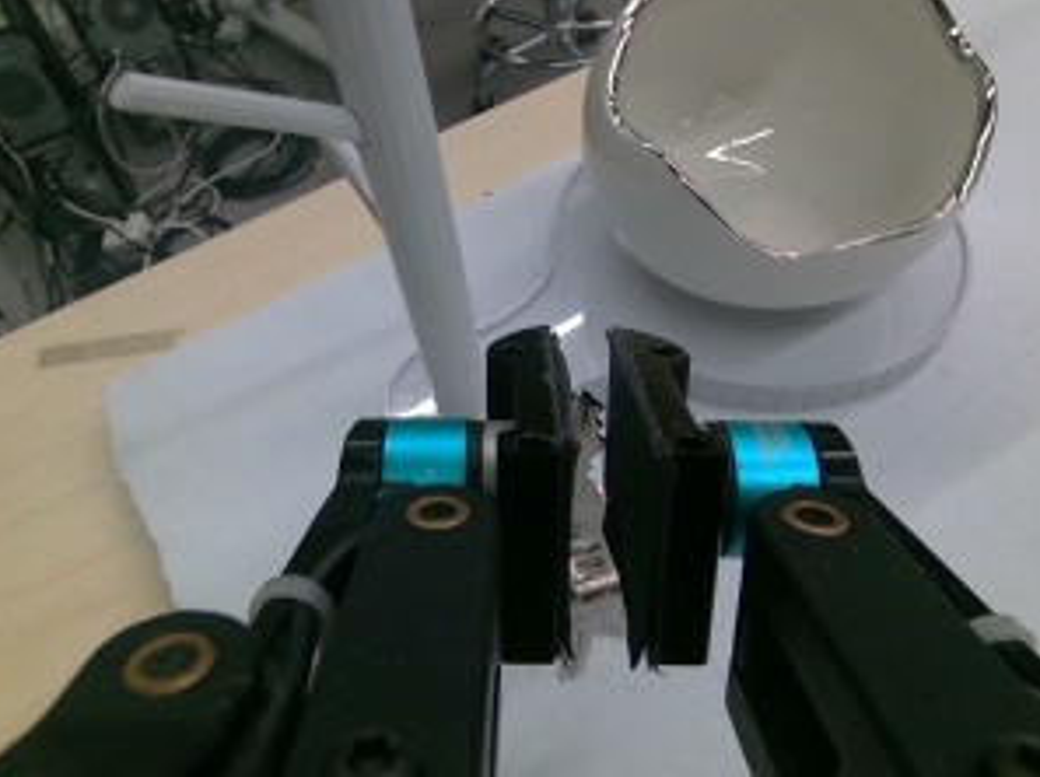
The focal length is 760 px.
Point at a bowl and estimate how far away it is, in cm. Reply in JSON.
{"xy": [793, 92], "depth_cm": 30.8}
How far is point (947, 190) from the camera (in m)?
0.247
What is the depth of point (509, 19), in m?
1.504
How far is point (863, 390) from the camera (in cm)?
27.7
